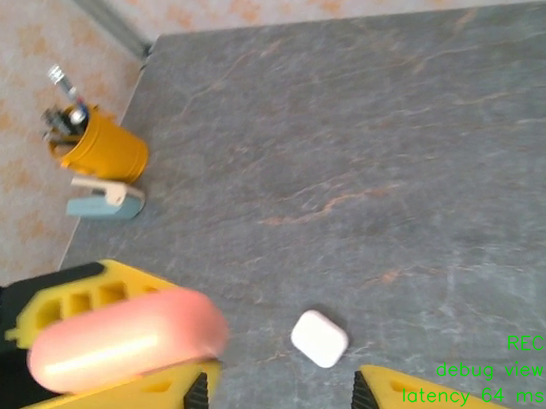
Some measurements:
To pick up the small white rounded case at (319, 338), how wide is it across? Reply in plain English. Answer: A grasp on the small white rounded case at (319, 338) requires a jaw opening of about 5.8 cm.
